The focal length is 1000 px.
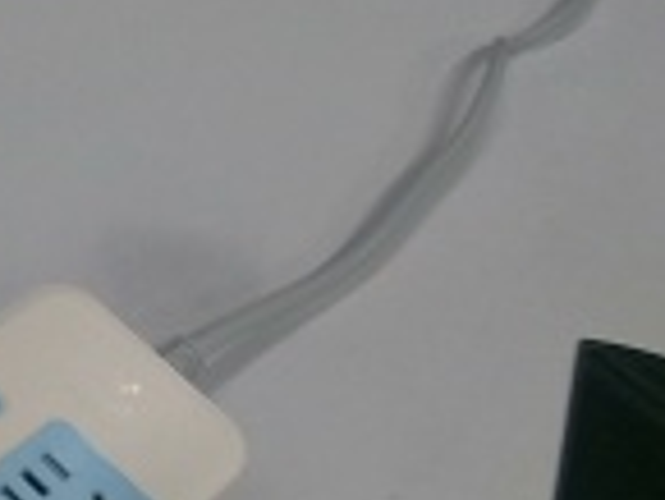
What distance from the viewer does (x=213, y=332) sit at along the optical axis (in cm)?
29.5

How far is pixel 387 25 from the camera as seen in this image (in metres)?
0.45

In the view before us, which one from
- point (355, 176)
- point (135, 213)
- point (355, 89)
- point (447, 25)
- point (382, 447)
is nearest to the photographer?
point (382, 447)

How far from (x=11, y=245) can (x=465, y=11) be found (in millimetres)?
268

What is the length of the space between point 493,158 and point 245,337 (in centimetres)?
15.5

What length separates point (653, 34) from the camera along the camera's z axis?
536 millimetres

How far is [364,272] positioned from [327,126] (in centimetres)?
7.2

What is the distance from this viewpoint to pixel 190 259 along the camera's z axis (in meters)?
0.31

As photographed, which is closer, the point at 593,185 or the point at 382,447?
the point at 382,447

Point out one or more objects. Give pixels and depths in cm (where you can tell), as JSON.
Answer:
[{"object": "strip", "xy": [57, 483], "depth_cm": 21.2}, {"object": "cable", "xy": [392, 208]}]

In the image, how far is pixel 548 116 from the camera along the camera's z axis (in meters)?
0.45

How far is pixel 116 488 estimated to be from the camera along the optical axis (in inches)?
8.58

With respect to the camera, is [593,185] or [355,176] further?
[593,185]

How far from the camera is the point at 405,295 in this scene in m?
0.34

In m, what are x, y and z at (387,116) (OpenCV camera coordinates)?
(0.019, -0.051, 0.405)

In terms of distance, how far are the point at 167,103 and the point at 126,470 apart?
174 millimetres

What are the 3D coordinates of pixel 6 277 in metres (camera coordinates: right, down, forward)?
(-0.096, 0.008, 0.281)

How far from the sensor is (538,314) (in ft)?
1.18
